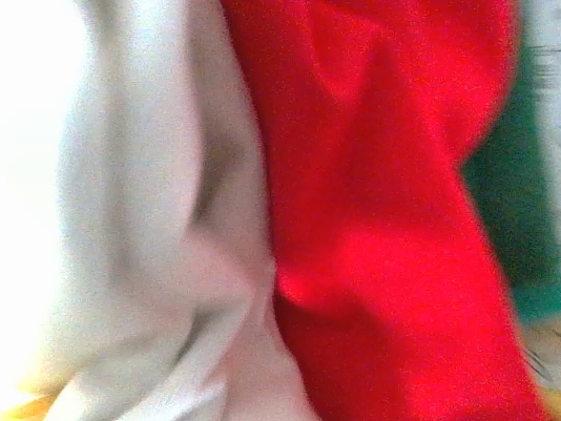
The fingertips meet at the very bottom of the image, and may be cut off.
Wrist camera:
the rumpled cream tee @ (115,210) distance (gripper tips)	58 millimeters
